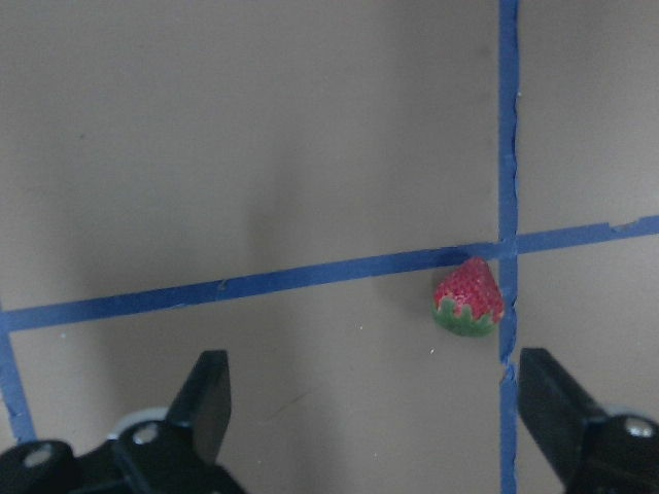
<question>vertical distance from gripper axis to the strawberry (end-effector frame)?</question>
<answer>up 0.5 centimeters</answer>
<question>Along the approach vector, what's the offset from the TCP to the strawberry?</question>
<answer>5.4 centimeters</answer>
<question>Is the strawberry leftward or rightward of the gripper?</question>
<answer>right</answer>
